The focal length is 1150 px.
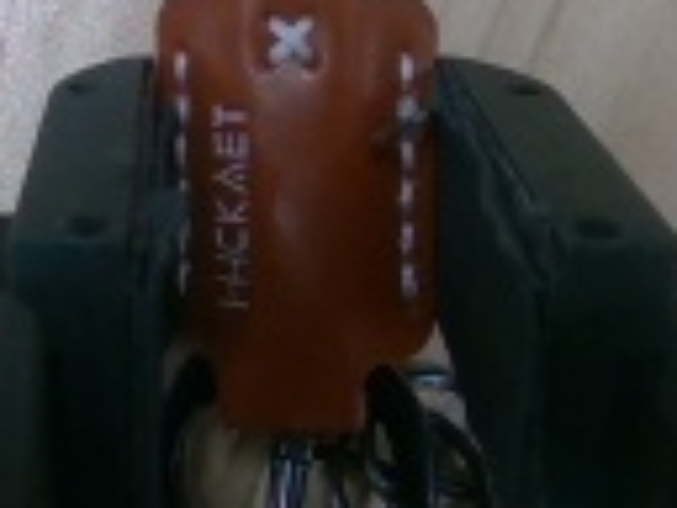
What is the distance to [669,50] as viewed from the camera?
0.379 feet

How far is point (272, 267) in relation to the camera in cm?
9.1

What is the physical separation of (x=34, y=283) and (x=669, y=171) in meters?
0.068

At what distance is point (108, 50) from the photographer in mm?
109

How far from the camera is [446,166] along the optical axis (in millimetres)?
91

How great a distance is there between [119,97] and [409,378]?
0.109ft

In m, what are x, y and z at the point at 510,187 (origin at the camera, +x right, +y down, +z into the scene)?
(0.012, -0.005, 0.082)

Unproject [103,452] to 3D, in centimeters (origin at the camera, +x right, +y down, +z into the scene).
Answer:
(-1.7, 1.4, 8.0)

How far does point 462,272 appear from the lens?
0.294 feet

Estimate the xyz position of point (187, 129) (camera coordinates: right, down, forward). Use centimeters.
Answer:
(-1.2, -1.0, 9.0)

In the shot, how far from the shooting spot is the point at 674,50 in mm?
116

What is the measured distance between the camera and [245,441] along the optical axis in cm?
9.8

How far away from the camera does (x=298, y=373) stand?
0.092 metres

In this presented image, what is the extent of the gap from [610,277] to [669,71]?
4.6 cm

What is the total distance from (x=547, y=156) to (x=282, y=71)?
2.1 centimetres

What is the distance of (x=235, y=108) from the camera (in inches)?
3.50

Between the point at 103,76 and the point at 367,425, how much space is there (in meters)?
0.040
